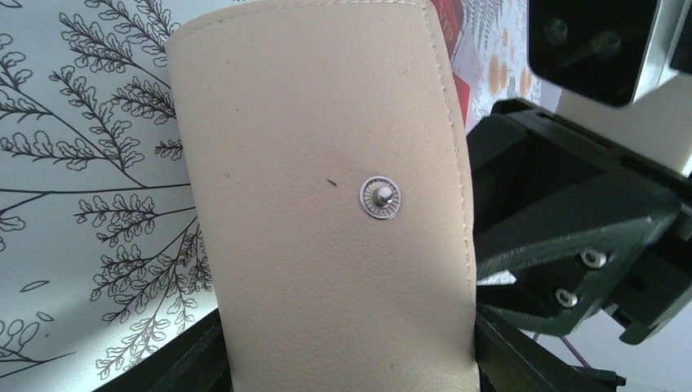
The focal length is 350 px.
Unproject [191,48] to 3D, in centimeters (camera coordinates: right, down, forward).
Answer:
(-3.4, -3.2, 7.6)

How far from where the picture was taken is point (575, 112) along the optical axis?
0.143 meters

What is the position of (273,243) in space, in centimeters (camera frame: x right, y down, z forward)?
(-1.5, 1.0, 7.2)

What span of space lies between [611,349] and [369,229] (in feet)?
2.730

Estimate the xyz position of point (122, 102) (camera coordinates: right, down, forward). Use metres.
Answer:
(-0.058, -0.024, 0.090)

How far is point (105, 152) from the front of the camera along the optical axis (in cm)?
8.8

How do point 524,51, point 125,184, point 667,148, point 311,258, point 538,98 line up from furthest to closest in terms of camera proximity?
point 538,98 → point 524,51 → point 667,148 → point 125,184 → point 311,258

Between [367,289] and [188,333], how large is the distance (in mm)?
38

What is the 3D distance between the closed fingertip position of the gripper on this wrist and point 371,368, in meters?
0.023

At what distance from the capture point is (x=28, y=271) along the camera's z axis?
7.8cm

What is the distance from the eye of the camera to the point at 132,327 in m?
0.097

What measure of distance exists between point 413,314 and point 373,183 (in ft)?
0.095

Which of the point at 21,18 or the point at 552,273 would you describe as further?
the point at 552,273

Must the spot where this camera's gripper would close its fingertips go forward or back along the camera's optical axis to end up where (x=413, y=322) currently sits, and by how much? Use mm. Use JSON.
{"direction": "back", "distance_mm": 21}

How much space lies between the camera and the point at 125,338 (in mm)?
96

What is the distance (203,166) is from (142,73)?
4.0 centimetres

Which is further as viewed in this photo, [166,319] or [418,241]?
[166,319]

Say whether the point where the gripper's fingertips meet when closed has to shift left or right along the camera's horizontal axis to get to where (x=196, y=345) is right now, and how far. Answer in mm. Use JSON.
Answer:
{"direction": "left", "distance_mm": 32}

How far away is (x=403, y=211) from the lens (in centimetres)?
7.4

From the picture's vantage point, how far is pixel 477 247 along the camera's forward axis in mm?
107

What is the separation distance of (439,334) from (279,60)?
0.223ft

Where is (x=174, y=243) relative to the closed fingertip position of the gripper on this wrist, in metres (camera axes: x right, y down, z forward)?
(-0.053, -0.020, 0.009)

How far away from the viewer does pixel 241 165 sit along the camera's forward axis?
0.240 ft

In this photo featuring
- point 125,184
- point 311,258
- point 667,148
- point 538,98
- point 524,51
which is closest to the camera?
point 311,258

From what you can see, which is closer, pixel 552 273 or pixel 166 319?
pixel 166 319

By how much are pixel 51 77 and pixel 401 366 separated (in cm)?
9.9

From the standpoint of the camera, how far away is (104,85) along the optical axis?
8.6 cm
